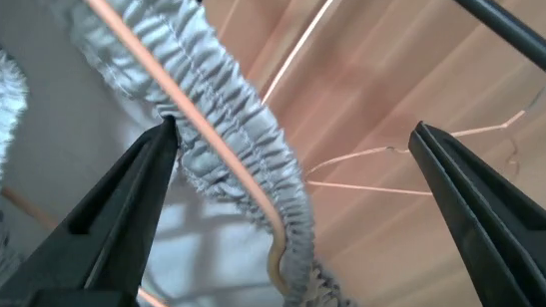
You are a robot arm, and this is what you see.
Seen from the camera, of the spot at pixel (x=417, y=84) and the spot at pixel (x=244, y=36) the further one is the spot at pixel (x=244, y=36).
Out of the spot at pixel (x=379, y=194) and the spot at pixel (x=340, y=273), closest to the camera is the spot at pixel (x=379, y=194).
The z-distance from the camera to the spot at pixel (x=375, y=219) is 0.900 m.
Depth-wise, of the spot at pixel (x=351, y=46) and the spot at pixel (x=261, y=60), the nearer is the spot at pixel (x=351, y=46).
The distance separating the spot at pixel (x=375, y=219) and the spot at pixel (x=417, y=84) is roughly 0.396 m.
